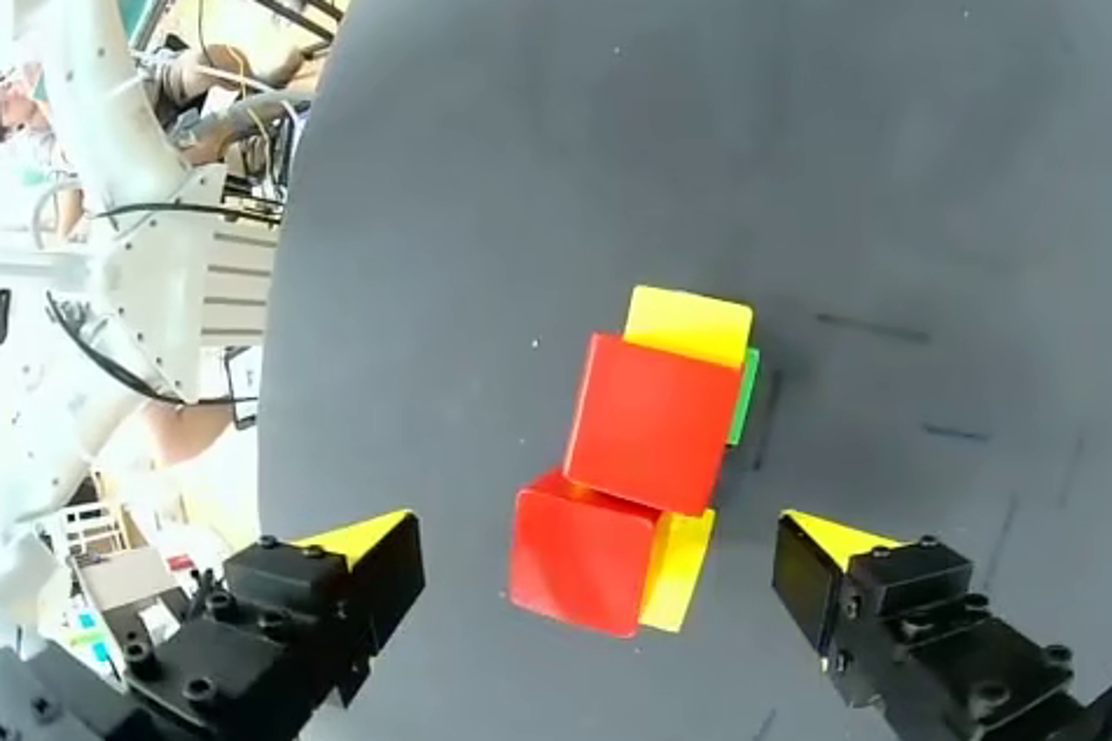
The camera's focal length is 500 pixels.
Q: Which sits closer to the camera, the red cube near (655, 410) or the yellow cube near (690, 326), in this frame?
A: The red cube
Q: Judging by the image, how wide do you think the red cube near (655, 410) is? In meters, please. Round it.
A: Around 0.03 m
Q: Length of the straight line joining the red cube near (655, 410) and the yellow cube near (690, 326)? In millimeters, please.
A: Around 33 mm
